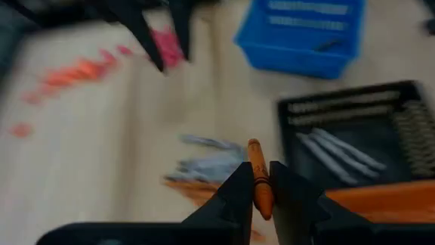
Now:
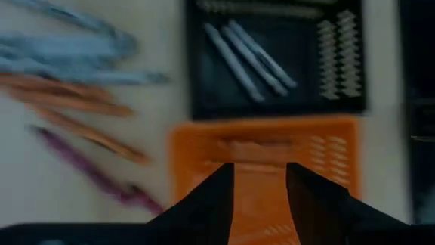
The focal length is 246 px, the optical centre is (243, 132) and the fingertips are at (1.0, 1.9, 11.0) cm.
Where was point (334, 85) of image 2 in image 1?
[425, 162]
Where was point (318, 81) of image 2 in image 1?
[406, 161]
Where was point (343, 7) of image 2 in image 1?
[405, 99]
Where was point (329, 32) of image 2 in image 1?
[402, 119]
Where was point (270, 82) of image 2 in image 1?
[355, 166]
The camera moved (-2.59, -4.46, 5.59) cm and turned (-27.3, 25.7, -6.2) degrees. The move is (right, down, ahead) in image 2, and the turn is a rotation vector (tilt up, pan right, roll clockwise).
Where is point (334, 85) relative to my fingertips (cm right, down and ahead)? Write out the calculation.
In image 1: (425, 162)
Lens distortion: small
Corrected for the turn = (425, 162) rotated by (27.3, -25.7, 6.2) degrees = (295, 56)
Parallax in x = 295 - 334 = -39 px
Pixels from centre = 295 - 243 = 52 px
Depth = (focal length · move right - pixels from centre · move ahead) / parallax = (246 · (-2.59) - 52 · 5.59) / (-39) = (-637.14 - 290.68) / (-39) = -927.82 / (-39) = 23.8 cm
Right of the camera = (x - centre x) · depth / focal length = (334 - 243) · 23.8 / 246 = 8.8 cm
Down from the camera = (y - centre y) · depth / focal length = (85 - 132) · 23.8 / 246 = -4.5 cm
From the fingertips = (right, down, depth) - fingertips = (8.8, -4.5, 23.8) - (1.0, 1.9, 11.0) = (7.8, -6.4, 12.8) cm
Would the fingertips close on that exact spot? no
